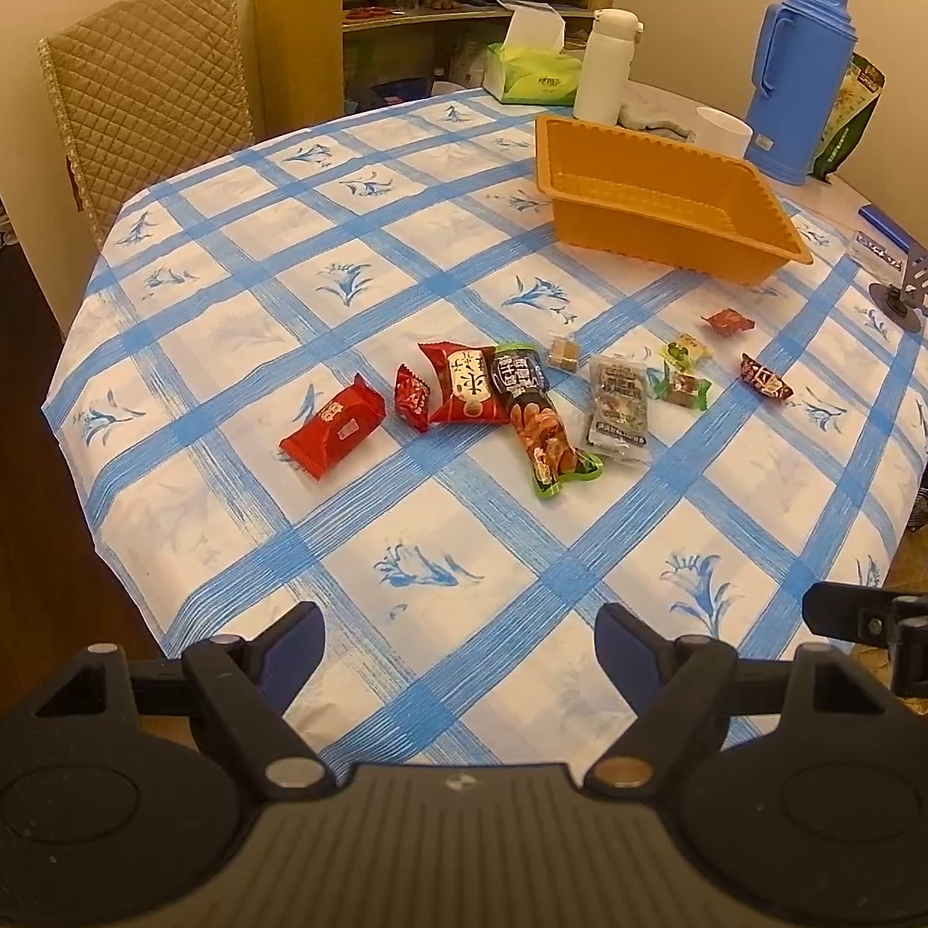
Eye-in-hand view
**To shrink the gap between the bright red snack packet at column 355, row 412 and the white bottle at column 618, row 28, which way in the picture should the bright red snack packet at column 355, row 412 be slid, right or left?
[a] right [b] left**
a

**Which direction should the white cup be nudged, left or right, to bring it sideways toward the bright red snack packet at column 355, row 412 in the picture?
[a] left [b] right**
a

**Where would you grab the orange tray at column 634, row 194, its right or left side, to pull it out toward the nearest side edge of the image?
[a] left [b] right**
b

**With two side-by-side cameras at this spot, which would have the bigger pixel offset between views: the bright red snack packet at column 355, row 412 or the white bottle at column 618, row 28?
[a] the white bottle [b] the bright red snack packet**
b

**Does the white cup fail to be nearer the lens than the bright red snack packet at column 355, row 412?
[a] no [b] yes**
b

